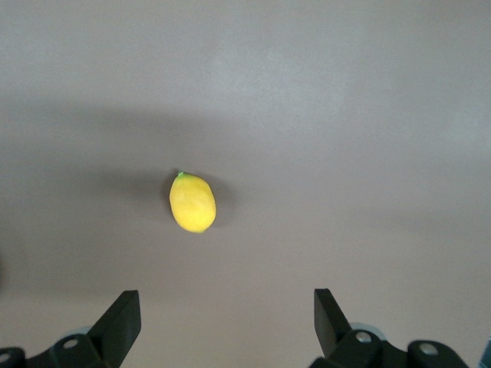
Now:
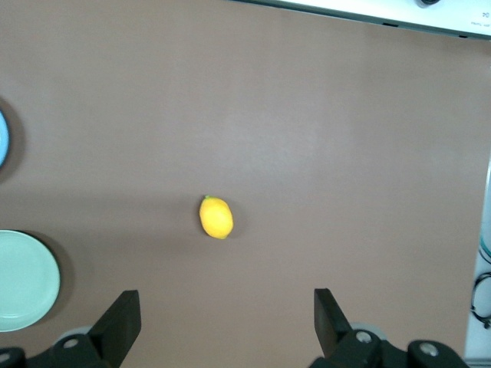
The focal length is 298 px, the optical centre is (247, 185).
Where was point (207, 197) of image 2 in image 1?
[181, 175]
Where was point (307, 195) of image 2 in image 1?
[321, 176]
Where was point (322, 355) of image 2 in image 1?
on the gripper
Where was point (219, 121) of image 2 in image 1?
[203, 60]
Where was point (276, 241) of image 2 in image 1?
[273, 234]
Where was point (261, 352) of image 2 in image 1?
[244, 358]
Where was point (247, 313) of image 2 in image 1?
[229, 316]
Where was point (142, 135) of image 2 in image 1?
[83, 75]
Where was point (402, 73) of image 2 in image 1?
[489, 1]
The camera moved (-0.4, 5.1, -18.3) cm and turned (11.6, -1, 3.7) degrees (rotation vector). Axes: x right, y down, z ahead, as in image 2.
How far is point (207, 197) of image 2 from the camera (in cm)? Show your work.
In image 1: (181, 175)
Lens distortion: small
Corrected for the turn = (181, 175) rotated by (-11.6, 1, -3.7) degrees = (187, 240)
Parallax in y = 240 - 197 = 43 px
Pixels from centre = 240 - 185 = 55 px
Depth = (focal length * move down - pixels from centre * move ahead) / parallax = (298 * 5.1 - 55 * (-18.3)) / 43 = (1519.8 - (-1006.5)) / 43 = 2526.3 / 43 = 58.8 cm
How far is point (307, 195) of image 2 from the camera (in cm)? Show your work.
In image 1: (321, 176)
Lens distortion: small
Corrected for the turn = (321, 176) rotated by (-11.6, 1, -3.7) degrees = (329, 232)
Parallax in y = 232 - 195 = 37 px
Pixels from centre = 232 - 185 = 47 px
Depth = (focal length * move down - pixels from centre * move ahead) / parallax = (298 * 5.1 - 47 * (-18.3)) / 37 = (1519.8 - (-860.1)) / 37 = 2379.9 / 37 = 64.3 cm
